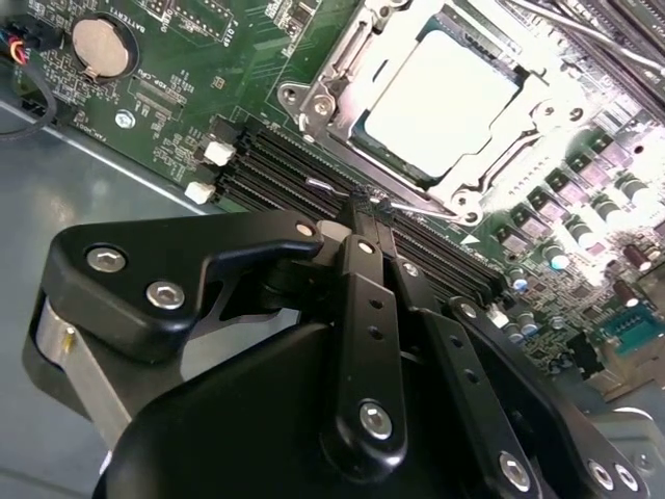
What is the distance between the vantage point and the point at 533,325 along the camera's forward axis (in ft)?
0.683

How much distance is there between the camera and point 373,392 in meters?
0.067

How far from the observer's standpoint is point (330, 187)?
178mm

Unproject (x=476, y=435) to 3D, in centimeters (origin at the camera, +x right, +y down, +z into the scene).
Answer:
(2.4, 3.1, 6.8)

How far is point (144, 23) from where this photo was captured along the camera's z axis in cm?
14.7

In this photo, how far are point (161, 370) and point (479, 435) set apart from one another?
0.180 feet

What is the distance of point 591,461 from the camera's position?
79 millimetres

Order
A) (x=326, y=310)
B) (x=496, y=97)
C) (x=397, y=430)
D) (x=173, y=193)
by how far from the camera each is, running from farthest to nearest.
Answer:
(x=173, y=193)
(x=496, y=97)
(x=326, y=310)
(x=397, y=430)

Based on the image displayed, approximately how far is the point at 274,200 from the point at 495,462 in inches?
5.48

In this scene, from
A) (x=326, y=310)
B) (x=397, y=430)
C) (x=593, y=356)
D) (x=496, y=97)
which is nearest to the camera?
(x=397, y=430)

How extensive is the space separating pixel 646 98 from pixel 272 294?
15.0 cm

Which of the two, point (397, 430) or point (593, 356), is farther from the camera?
point (593, 356)

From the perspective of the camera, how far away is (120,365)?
0.223 ft

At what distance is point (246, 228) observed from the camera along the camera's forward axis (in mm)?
101

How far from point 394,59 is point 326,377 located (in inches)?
4.51

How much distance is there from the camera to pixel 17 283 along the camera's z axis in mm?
227

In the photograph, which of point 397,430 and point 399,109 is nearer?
point 397,430

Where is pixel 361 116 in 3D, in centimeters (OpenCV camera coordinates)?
(1.1, -4.9, 15.5)

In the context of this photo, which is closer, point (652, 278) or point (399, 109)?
point (399, 109)

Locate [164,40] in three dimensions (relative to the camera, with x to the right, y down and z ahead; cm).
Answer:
(-6.1, -7.6, 15.0)

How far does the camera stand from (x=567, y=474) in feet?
0.254

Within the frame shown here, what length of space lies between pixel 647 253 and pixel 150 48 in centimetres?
22.8

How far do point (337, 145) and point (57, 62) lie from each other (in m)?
0.112
